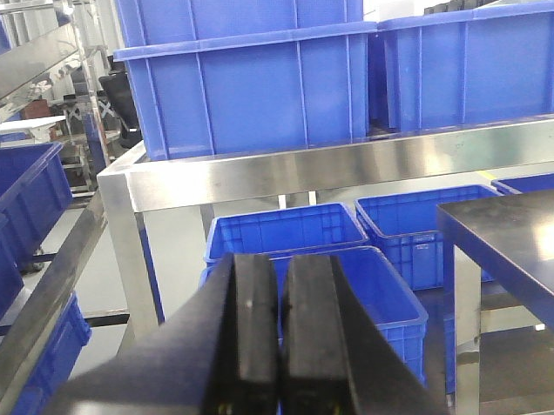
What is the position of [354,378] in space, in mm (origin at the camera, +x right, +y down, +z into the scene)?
(12, 27, 71)

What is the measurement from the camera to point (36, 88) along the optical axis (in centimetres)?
94.6

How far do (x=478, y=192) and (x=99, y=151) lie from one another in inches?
45.12

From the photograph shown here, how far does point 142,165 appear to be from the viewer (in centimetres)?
59.1

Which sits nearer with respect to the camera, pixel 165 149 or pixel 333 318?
pixel 333 318

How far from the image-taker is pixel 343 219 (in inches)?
52.94

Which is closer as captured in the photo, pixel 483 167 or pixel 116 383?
pixel 116 383

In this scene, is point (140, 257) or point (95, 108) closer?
point (140, 257)

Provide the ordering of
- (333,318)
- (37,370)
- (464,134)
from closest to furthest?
(333,318) < (464,134) < (37,370)

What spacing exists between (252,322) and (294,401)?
2.0 centimetres

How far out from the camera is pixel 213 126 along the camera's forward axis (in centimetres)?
60.9

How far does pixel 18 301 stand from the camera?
96.4cm

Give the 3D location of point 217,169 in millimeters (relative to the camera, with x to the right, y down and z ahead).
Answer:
(-81, -52, 576)

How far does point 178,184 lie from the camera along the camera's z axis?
0.579 metres

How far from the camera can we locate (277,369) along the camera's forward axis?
8.3cm

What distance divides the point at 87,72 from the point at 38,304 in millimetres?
778

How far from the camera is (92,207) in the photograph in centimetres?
108.7

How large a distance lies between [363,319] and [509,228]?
0.506 m

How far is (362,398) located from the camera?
0.065m

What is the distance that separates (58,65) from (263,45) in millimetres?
741

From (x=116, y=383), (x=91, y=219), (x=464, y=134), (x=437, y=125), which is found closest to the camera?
(x=116, y=383)

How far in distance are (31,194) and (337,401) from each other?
1115mm

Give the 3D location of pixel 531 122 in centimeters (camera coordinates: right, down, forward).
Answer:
(34.2, -11.5, 58.8)
